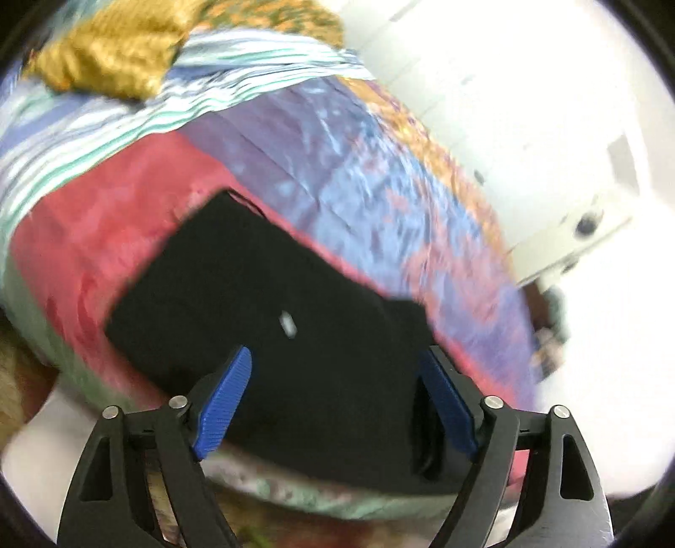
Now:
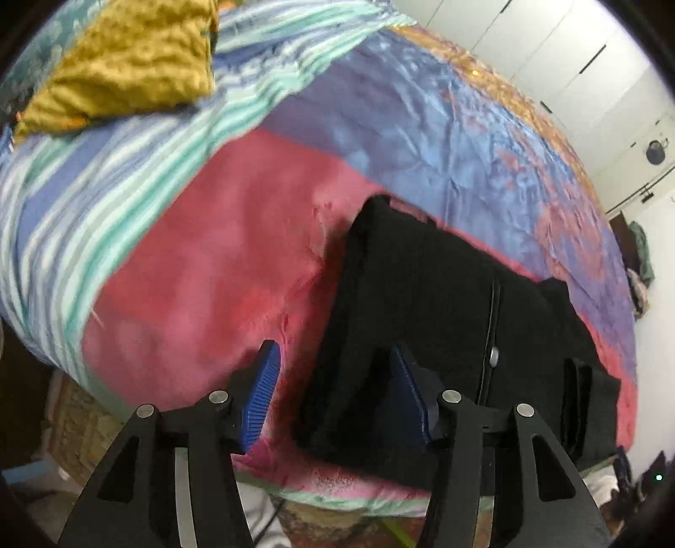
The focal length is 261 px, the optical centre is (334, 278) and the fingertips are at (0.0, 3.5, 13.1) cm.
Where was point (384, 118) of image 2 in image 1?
[277, 143]
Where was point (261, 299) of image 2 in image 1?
[129, 234]
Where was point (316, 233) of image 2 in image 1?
[181, 204]
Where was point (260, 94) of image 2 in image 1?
[192, 106]
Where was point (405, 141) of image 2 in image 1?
[287, 163]
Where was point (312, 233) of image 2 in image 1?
[179, 204]
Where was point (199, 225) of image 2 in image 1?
[111, 181]
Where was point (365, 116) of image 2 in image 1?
[261, 139]
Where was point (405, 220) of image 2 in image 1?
[237, 208]
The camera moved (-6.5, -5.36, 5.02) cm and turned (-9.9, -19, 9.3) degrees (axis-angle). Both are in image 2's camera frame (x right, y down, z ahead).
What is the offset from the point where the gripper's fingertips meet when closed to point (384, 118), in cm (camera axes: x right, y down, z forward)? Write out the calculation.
Same point in image 1: (277, 143)
Lens distortion: too large to triangulate
Depth by eye ≈ 25.2 cm
Right of the camera ≈ 5.7 cm
Down from the camera ≈ -18.2 cm
Offset = (right, down, depth) − fingertips = (5.7, -18.2, 25.2) − (0.0, 3.5, 13.1) = (5.7, -21.7, 12.1) cm
Between the fingers? no
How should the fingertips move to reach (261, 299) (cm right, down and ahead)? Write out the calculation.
Same point in image 1: (129, 234)
Lens distortion: large, but it has little effect on this depth
With the camera's turn undone = (129, 234) rotated by (9.9, 19, -9.3) degrees = (233, 221)
Disparity in y = 221 − 299 = -78 px
Pixels from centre = 221 − 278 = -57 px
Depth = (focal length × move down − pixels from centre × move ahead) / disparity = (261 × (-5.36) − (-57) × 5.02) / (-78) = (-1398.96 − (-286.14)) / (-78) = -1112.82 / (-78) = 14.3 cm
Right of the camera = (x − centre x) × depth / focal length = (261 − 334) × 14.3 / 261 = -4.0 cm
Down from the camera = (y − centre y) × depth / focal length = (299 − 278) × 14.3 / 261 = 1.2 cm
Offset = (right, down, depth) − fingertips = (-4.0, 1.2, 14.3) − (0.0, 3.5, 13.1) = (-4.0, -2.3, 1.2) cm
Between the fingers? no
